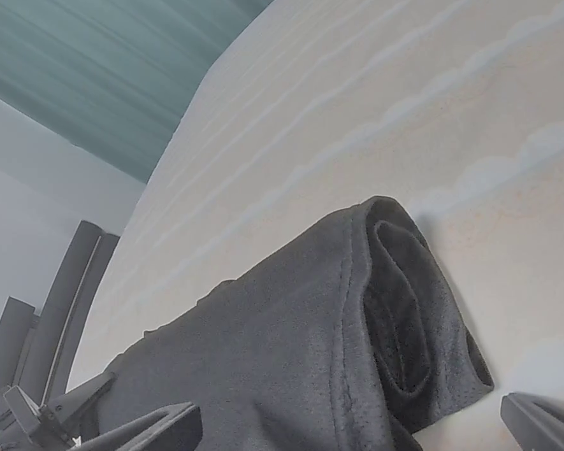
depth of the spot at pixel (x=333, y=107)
The depth is 24.0 cm.
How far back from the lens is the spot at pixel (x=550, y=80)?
Close to 10.5 cm.
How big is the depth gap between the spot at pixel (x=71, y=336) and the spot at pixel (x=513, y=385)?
170.7 cm more distance.
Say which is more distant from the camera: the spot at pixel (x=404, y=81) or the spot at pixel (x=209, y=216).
Looks like the spot at pixel (x=209, y=216).
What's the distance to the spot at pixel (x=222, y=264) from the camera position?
Estimated at 25.7 cm.
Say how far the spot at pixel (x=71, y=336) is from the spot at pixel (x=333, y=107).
roughly 214.9 cm
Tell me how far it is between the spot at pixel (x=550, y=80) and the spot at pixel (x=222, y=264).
23.8 cm or so.
